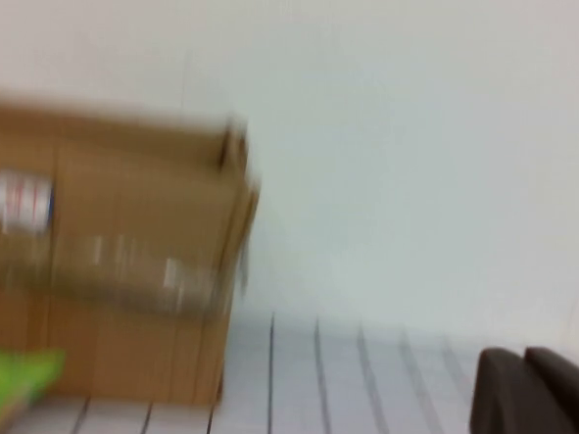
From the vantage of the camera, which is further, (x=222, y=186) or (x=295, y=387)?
(x=295, y=387)

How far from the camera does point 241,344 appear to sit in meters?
0.567

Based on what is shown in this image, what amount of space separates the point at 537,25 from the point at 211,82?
29.7cm

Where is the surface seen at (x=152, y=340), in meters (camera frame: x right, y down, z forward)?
(-0.103, 0.093, 0.444)

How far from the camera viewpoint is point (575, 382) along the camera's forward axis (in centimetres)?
9.8

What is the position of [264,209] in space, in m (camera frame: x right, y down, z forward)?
(-0.025, -0.008, 0.591)

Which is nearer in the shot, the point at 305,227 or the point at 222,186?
the point at 222,186

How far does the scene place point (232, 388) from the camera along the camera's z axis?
1.646ft

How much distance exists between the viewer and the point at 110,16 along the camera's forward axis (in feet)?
1.718

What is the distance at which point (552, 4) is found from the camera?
53.7 centimetres

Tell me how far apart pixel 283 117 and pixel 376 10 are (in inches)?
4.87

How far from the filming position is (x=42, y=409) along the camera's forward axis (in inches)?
17.18

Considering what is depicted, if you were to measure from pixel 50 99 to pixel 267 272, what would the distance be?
0.867 feet

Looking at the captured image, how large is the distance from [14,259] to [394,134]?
0.350 metres

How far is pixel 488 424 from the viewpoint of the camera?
10.6cm

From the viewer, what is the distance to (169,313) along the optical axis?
1.429 feet

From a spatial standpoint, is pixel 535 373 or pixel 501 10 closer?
pixel 535 373

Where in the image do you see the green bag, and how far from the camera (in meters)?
[6,386], 0.354 meters
